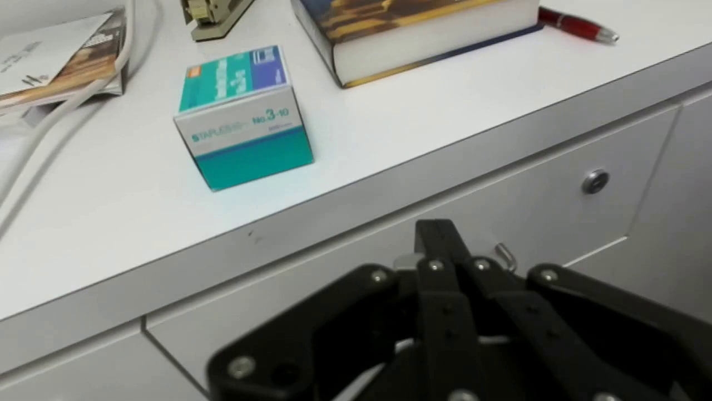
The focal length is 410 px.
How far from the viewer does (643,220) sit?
1.460 ft

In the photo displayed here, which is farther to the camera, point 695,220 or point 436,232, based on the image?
point 695,220

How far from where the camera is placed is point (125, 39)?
1.462 feet

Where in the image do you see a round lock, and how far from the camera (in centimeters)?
(596,182), 35.9 centimeters

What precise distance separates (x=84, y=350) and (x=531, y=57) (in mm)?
386

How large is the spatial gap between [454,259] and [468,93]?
208 mm

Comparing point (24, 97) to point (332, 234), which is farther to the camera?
point (24, 97)

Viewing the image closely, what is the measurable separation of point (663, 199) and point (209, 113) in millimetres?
455

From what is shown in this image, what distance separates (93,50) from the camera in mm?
441

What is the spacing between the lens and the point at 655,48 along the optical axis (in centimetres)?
31.1

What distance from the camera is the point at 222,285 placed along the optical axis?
0.276 m

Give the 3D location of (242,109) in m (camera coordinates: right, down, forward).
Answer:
(-0.069, -0.055, 0.241)

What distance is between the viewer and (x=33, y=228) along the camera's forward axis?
0.893 feet

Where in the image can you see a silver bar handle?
(505, 257)

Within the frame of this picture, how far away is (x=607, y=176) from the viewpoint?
14.19 inches

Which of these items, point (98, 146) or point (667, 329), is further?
point (98, 146)

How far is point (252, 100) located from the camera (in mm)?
240

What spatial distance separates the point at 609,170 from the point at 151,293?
1.228 ft

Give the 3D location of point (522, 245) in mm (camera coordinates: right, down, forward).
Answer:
(149, 39, 373)

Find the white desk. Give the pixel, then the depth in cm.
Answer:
[389, 122], 29.7 cm
